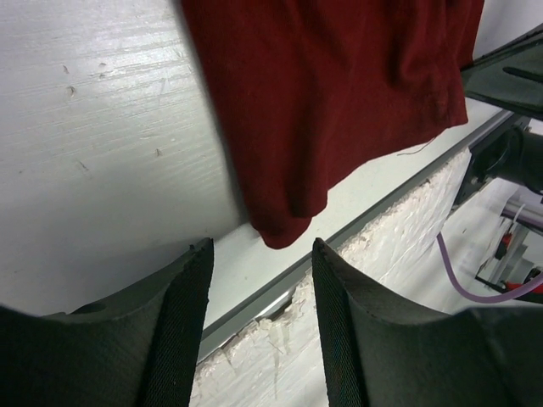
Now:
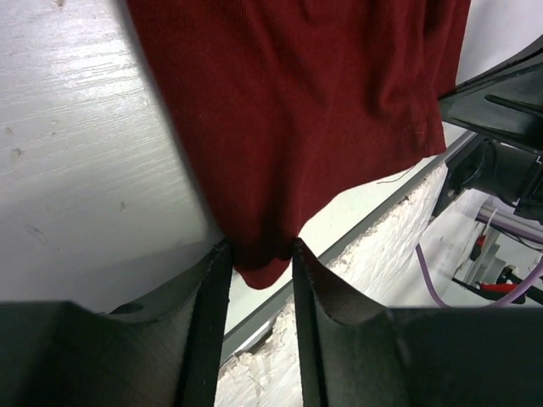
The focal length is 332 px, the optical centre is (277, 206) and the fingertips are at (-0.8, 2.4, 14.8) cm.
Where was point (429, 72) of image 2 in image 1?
[452, 43]
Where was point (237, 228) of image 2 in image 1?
[260, 187]
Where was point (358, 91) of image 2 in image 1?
[379, 60]
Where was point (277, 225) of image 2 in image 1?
[298, 188]
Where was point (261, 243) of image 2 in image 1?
[283, 205]
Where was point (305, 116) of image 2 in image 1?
[327, 77]
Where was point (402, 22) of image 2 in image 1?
out of view
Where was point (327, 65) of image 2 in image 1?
[350, 28]
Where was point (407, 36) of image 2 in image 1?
[429, 3]
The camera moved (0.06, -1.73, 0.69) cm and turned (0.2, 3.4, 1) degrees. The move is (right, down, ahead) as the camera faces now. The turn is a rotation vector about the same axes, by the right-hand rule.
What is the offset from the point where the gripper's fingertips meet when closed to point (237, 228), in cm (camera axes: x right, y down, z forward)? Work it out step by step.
In image 1: (260, 187)
Lens distortion: small
Corrected for the turn = (260, 187) rotated by (-0.2, -3.4, -1) degrees = (240, 189)
Parallax in y = 189 − 228 = -39 px
Pixels from centre = 189 − 206 = -17 px
Depth = (focal length × move down − pixels from centre × move ahead) / parallax = (332 × (-1.73) − (-17) × 0.69) / (-39) = (-574.36 − (-11.73)) / (-39) = -562.63 / (-39) = 14.4 cm
Right of the camera = (x − centre x) × depth / focal length = (237 − 277) × 14.4 / 332 = -1.7 cm
Down from the camera = (y − centre y) × depth / focal length = (228 − 206) × 14.4 / 332 = 1.0 cm
Offset = (right, down, depth) − fingertips = (-1.7, 1.0, 14.4) − (-0.8, 2.4, 14.8) = (-0.9, -1.4, -0.4) cm
Between the fingers? maybe
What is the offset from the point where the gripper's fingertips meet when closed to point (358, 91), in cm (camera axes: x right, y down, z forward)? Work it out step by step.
In image 1: (379, 60)
Lens distortion: small
Corrected for the turn = (379, 60) rotated by (-0.2, -3.4, -1) degrees = (355, 62)
Parallax in y = 62 − 91 = -29 px
Pixels from centre = 62 − 206 = -144 px
Depth = (focal length × move down − pixels from centre × move ahead) / parallax = (332 × (-1.73) − (-144) × 0.69) / (-29) = (-574.36 − (-99.36)) / (-29) = -475 / (-29) = 16.4 cm
Right of the camera = (x − centre x) × depth / focal length = (358 − 277) × 16.4 / 332 = 4.0 cm
Down from the camera = (y − centre y) × depth / focal length = (91 − 206) × 16.4 / 332 = -5.7 cm
Offset = (right, down, depth) − fingertips = (4.0, -5.7, 16.4) − (-0.8, 2.4, 14.8) = (4.8, -8.1, 1.6) cm
Between the fingers? no
